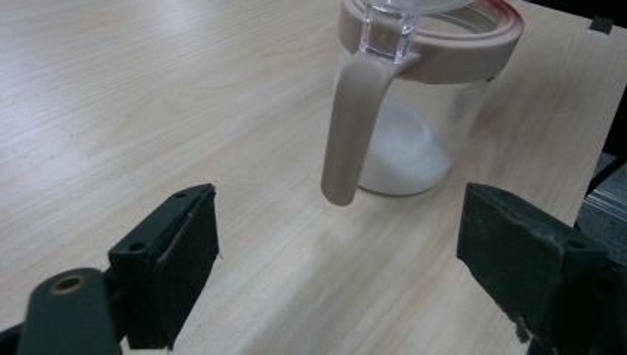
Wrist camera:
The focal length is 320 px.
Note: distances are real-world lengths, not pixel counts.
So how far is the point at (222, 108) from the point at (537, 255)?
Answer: It's about 212 mm.
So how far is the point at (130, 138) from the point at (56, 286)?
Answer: It's about 169 mm.
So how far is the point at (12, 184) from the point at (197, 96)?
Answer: It's about 121 mm.
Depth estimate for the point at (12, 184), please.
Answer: Approximately 176 mm.
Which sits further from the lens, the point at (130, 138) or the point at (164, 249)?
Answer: The point at (130, 138) is further.
